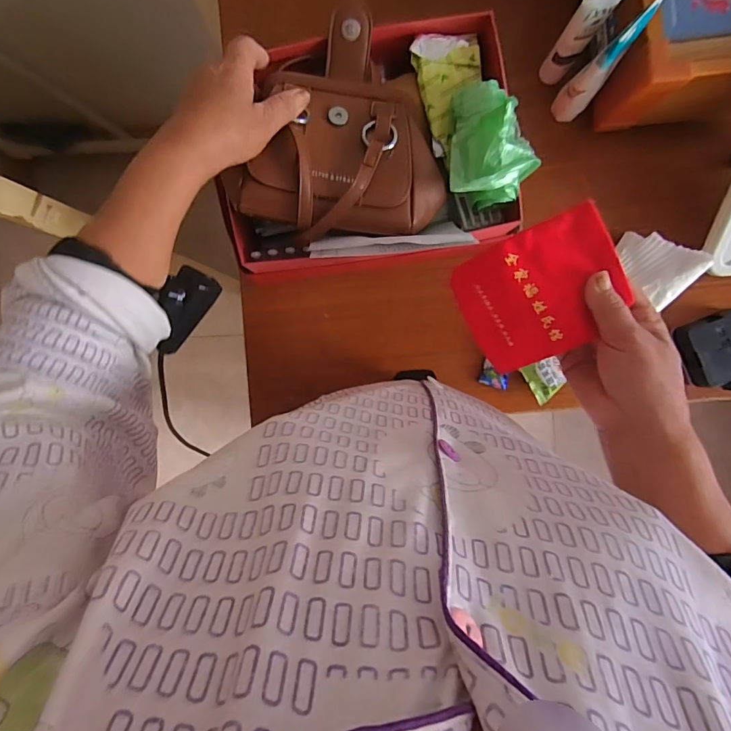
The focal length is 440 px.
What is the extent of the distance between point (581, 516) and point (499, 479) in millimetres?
42

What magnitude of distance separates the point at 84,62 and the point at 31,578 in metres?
1.186

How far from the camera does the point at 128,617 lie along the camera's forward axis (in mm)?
169

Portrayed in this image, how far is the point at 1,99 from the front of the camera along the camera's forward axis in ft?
3.273

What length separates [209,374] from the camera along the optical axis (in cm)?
123.9

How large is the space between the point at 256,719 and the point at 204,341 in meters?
1.169

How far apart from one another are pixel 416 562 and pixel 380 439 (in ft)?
0.291

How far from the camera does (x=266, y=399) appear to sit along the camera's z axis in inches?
21.24

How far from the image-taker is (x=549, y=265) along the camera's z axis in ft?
1.116

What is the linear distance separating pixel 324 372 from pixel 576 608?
391 mm

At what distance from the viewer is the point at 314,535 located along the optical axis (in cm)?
19.7

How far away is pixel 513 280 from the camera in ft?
1.144

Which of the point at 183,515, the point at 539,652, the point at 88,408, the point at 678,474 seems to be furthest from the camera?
the point at 678,474

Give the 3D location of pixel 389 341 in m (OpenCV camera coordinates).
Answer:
(0.027, -0.032, 0.542)

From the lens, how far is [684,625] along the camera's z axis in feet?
0.659

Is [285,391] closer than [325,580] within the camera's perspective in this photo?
No

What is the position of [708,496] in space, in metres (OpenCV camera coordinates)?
(0.235, 0.088, 0.326)

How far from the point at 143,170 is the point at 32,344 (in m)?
0.133

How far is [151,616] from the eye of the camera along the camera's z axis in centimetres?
17.3

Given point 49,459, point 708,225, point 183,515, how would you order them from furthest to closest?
point 708,225 → point 49,459 → point 183,515

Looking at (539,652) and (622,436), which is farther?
(622,436)

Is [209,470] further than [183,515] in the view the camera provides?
Yes

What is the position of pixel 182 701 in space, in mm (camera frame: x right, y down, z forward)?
(-61, 110, 150)
